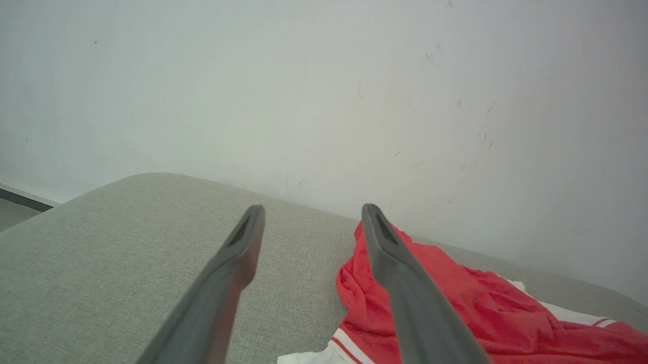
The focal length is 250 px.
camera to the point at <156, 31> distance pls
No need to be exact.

About 51 centimeters.

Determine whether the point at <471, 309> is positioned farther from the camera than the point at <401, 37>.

Nope.

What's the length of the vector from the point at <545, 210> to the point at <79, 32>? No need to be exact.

About 113 centimeters.

